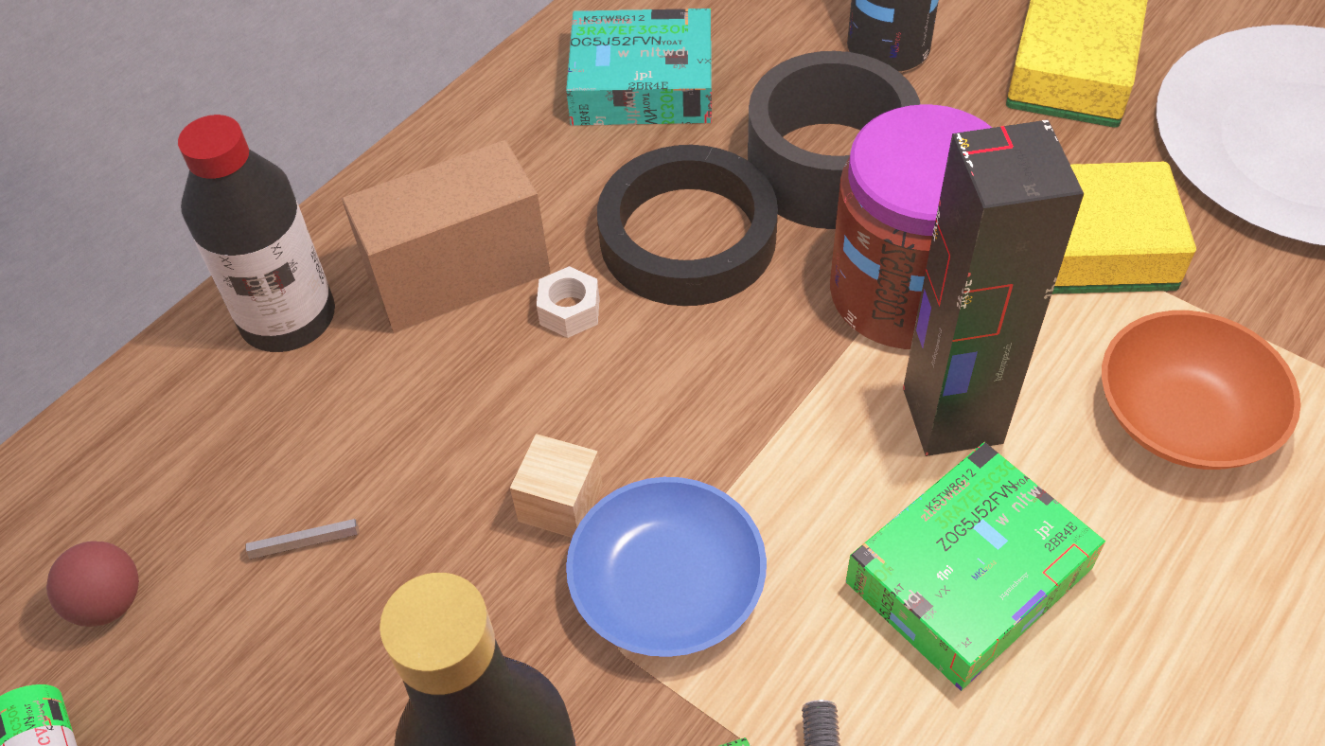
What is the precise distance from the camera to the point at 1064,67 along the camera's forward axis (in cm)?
77.6

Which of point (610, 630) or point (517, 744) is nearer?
point (517, 744)

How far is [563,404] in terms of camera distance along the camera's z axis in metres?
0.691

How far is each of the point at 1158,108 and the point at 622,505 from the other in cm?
41.2

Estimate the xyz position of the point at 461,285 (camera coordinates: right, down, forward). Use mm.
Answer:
(-110, -48, 718)

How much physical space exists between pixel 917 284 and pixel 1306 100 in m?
0.325

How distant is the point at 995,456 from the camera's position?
62.8cm

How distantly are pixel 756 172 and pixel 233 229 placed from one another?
0.290m

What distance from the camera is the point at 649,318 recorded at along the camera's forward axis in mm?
723

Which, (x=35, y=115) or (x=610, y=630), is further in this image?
(x=35, y=115)

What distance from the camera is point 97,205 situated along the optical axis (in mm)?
2070

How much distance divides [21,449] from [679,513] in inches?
13.72

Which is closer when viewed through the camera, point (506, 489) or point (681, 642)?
point (681, 642)

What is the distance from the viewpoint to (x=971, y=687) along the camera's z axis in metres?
0.591

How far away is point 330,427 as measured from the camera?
0.688 m

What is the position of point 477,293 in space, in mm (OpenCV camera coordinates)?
(-103, -44, 729)

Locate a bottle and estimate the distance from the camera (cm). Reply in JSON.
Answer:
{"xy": [253, 238], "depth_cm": 64.7}

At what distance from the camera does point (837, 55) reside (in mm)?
771
